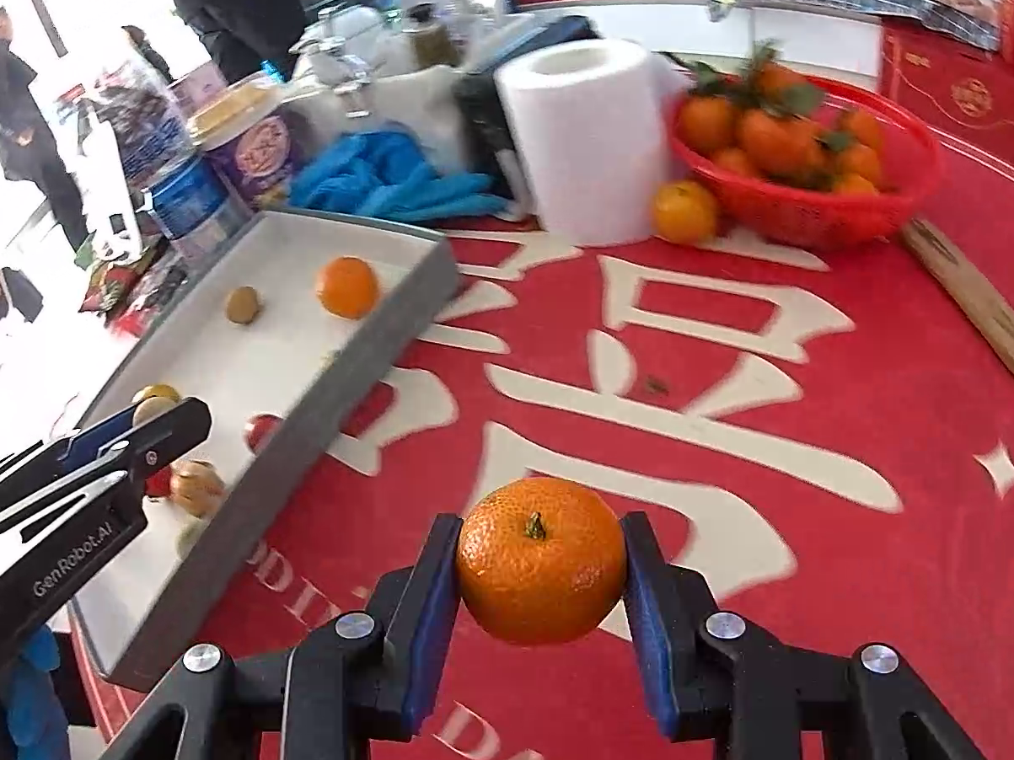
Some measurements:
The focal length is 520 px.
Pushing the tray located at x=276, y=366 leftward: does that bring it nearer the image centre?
no

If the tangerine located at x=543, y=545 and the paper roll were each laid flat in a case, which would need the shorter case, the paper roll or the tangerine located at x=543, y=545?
the tangerine

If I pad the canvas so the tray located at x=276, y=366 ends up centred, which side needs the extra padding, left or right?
left

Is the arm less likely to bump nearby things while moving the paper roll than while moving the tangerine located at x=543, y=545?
no

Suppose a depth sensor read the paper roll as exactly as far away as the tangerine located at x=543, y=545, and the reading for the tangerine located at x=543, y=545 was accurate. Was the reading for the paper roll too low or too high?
too low

